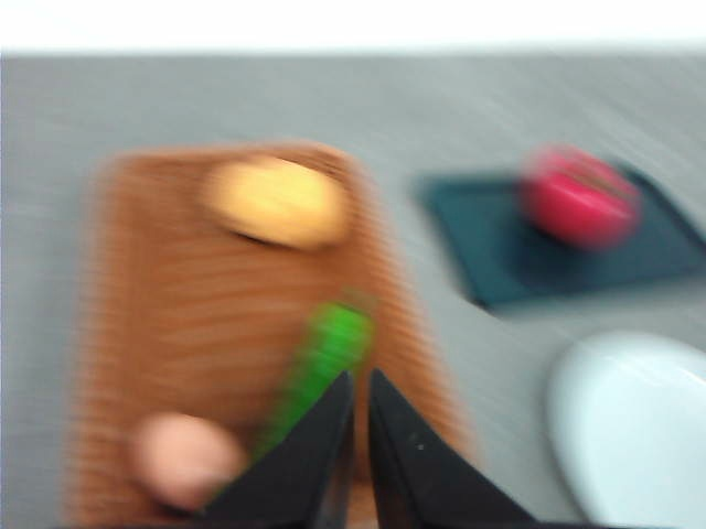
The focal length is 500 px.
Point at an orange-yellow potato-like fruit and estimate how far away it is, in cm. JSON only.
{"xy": [278, 201], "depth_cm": 37.0}
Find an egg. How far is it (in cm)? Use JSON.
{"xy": [184, 456], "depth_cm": 26.3}
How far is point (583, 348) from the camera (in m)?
0.40
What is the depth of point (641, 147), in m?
0.61
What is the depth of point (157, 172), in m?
0.40
